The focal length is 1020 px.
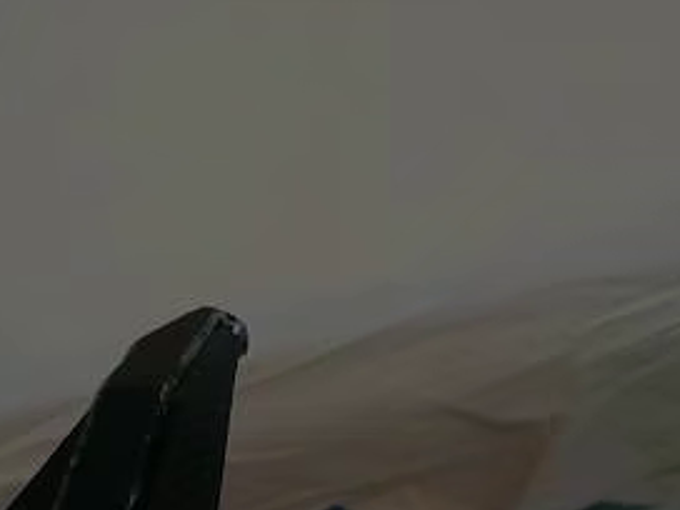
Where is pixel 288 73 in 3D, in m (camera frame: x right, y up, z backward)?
(-0.020, 0.071, -0.401)

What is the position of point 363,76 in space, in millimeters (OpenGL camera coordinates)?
(10, 70, -400)

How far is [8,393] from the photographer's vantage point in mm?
359

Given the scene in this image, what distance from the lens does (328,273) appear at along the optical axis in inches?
14.38

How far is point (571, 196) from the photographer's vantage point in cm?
38.0

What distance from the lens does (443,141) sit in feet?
1.27

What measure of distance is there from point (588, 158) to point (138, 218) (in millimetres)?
170

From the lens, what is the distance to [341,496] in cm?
45.8

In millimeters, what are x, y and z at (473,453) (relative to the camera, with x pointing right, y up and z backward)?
(57, -84, -429)

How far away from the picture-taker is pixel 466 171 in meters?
0.38

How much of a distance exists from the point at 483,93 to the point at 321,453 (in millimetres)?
152

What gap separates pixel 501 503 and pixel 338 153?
203 millimetres

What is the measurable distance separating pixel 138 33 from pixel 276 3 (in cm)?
5.6

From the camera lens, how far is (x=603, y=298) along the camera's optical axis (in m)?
0.37

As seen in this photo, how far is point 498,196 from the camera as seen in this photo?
0.38 meters

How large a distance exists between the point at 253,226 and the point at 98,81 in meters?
0.09

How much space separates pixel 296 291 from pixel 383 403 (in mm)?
53

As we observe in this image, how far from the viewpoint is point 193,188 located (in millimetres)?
381
